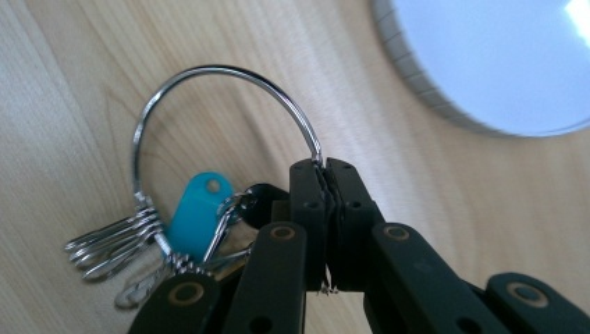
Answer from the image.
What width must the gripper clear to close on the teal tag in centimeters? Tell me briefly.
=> The teal tag: about 1.9 cm.
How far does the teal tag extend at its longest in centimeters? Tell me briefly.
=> 3.9 cm.
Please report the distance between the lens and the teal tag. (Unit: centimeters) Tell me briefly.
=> Maybe 13.5 cm.
